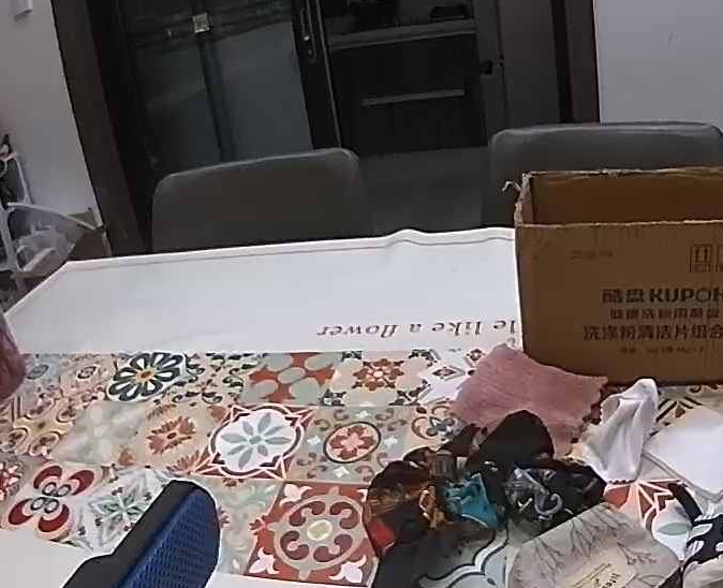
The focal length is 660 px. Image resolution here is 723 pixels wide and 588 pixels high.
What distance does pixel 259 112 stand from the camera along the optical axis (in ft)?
6.299

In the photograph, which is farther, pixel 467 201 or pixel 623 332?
pixel 467 201

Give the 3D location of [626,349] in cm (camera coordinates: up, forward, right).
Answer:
(-4.6, 51.4, 21.8)

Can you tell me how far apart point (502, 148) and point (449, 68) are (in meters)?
2.747

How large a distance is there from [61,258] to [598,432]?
1.907 metres

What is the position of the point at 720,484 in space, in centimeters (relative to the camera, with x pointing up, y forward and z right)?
(-13.6, 40.0, 24.7)

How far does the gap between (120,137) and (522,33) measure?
1311mm

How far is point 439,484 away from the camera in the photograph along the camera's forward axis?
0.440 meters

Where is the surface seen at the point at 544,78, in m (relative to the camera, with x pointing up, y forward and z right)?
(0.588, 1.676, 0.481)

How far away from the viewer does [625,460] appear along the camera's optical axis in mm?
442

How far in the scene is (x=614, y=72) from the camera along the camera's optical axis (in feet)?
4.884

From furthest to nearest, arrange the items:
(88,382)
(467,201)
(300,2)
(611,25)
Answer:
(467,201) → (300,2) → (611,25) → (88,382)

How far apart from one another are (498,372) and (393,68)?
330.8 centimetres

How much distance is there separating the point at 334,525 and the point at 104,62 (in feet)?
6.277

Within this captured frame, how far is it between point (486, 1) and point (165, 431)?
157.0cm

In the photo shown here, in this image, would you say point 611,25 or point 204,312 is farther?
point 611,25

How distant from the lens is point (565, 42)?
1.506 metres

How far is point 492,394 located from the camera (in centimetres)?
52.1

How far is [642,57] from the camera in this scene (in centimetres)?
145.1

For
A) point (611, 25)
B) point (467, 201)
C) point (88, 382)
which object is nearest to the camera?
point (88, 382)

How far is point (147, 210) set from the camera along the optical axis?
217.4 cm

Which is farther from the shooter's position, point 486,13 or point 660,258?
point 486,13

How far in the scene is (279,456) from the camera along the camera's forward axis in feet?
1.807
